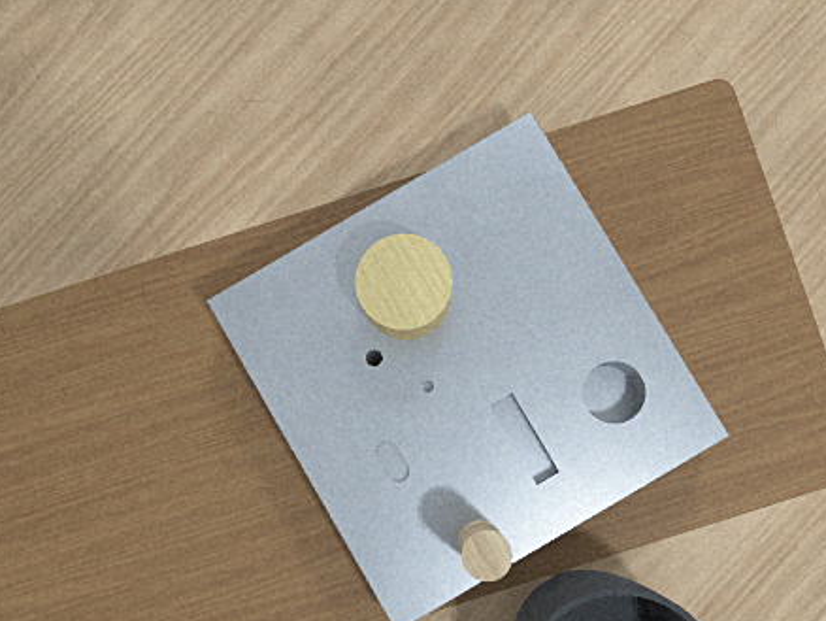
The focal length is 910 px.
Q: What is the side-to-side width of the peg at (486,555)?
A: 2 cm.
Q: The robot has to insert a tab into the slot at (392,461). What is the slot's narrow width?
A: 1 cm.
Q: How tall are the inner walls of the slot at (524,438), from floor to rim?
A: 1 cm.
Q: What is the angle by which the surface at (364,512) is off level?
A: 0 deg.
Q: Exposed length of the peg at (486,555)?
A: 6 cm.
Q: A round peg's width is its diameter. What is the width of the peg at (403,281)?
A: 4 cm.
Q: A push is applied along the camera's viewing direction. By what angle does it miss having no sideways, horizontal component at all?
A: 9 deg.
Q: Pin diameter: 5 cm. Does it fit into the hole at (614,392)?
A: No.
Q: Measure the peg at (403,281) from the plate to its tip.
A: 3 cm.
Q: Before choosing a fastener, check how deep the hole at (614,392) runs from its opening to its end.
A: 2 cm.
